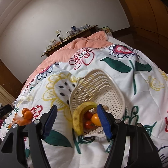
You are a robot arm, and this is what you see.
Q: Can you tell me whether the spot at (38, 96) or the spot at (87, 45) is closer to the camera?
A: Looking at the spot at (38, 96) and the spot at (87, 45), the camera sits closer to the spot at (38, 96).
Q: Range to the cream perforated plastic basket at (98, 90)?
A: From the viewpoint of this photo, the cream perforated plastic basket at (98, 90) is 11.0 inches away.
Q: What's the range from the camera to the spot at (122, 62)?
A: Measured from the camera, the spot at (122, 62) is 12.1 inches away.
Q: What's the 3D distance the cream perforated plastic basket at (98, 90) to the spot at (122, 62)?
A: From the cream perforated plastic basket at (98, 90) to the spot at (122, 62) it is 6.6 inches.
